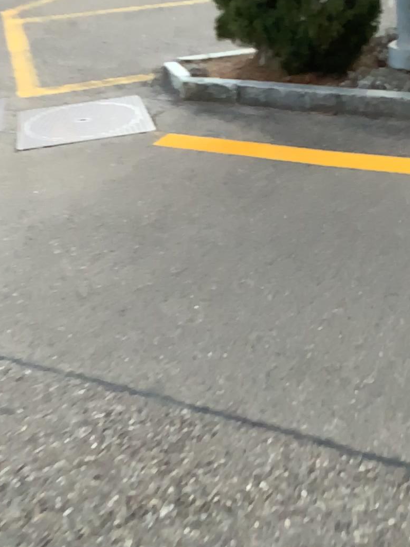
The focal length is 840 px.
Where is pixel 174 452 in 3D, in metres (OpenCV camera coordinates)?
(-0.07, 0.43, 2.12)

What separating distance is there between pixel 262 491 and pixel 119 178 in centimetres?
194

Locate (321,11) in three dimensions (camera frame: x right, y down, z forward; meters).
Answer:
(0.60, -1.33, 4.17)

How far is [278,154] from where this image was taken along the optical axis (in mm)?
3660

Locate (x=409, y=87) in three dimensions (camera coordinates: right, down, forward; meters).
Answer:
(1.02, -0.93, 4.13)

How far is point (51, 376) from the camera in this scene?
2430 millimetres

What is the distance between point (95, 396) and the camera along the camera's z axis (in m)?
2.33

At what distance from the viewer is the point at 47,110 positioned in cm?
452

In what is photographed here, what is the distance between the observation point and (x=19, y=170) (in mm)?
3820

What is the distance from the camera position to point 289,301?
2.66 meters

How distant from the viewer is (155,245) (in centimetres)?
307

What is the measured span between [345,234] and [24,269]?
115 cm

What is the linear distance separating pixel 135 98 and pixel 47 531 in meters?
3.07

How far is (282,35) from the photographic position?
4235 mm

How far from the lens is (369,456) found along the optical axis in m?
2.04

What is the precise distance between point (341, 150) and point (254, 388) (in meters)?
1.64
